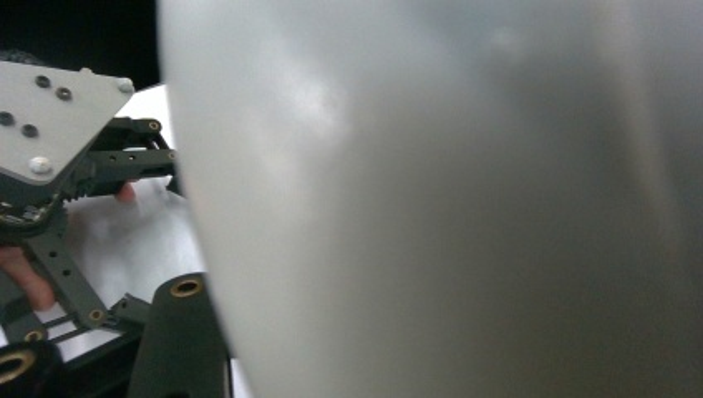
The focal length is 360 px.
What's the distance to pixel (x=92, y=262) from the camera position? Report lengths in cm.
23

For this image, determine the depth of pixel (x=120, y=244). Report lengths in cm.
24

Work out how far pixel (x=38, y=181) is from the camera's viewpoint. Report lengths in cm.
13

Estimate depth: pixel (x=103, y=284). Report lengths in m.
0.22

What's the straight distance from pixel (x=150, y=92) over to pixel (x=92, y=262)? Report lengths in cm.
17

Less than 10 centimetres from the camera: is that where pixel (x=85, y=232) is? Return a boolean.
False

